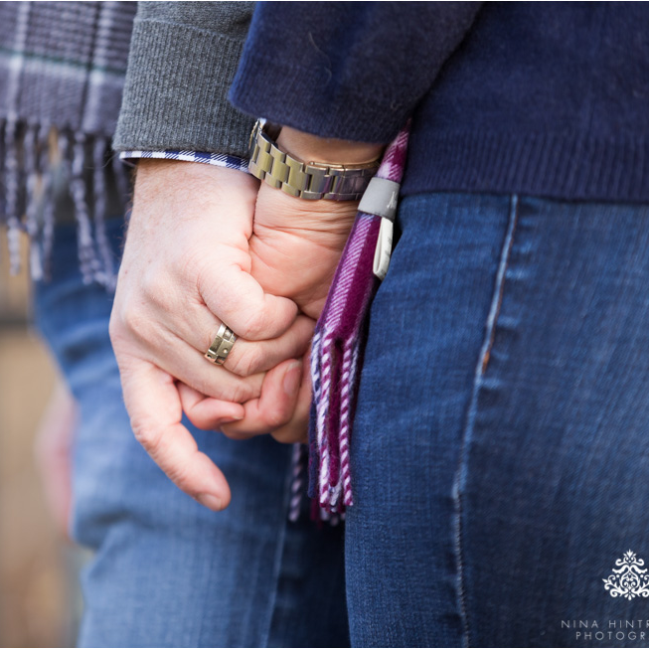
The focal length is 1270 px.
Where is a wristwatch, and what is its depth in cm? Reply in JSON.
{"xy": [304, 171], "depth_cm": 57.1}
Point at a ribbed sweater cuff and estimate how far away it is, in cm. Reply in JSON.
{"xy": [312, 100], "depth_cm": 54.8}
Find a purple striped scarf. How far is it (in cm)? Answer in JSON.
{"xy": [341, 362], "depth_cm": 56.8}
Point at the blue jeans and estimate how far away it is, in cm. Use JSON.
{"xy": [165, 527], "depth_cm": 72.8}
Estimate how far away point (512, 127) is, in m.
0.529
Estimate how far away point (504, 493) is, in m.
0.525
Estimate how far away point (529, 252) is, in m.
0.523
